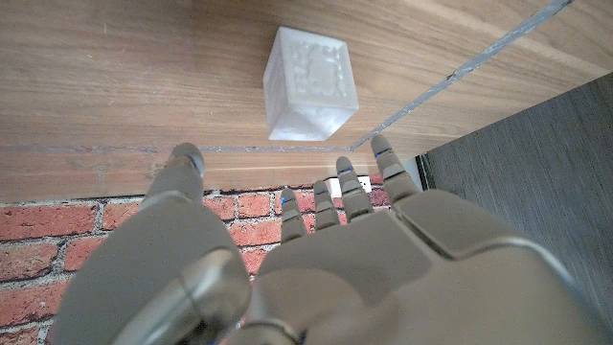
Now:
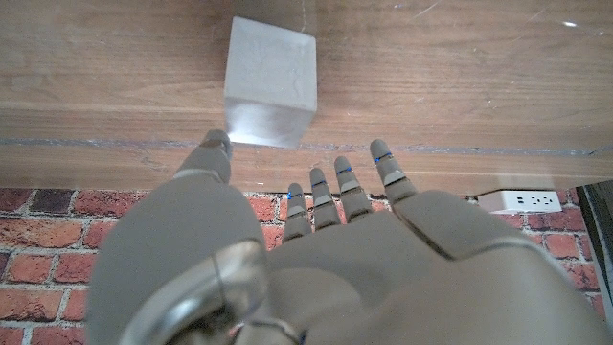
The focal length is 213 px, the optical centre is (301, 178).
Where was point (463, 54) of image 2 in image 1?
[82, 57]
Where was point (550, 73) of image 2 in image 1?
[216, 84]
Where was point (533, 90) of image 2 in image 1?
[226, 98]
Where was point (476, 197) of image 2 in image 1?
[319, 185]
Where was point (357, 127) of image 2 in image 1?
[81, 128]
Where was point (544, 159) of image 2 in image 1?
[327, 154]
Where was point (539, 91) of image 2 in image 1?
[233, 100]
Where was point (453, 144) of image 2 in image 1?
[226, 143]
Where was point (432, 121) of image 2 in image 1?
[166, 123]
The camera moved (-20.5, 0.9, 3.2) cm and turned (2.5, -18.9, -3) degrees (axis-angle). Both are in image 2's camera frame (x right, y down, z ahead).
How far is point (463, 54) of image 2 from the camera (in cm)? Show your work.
In image 1: (82, 57)
Lens distortion: small, but non-square pixels can throw off triangulation
Estimated depth: about 15.4 cm
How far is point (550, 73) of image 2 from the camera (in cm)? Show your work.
In image 1: (216, 84)
Lens distortion: small, but non-square pixels can throw off triangulation
Estimated depth: about 17.1 cm
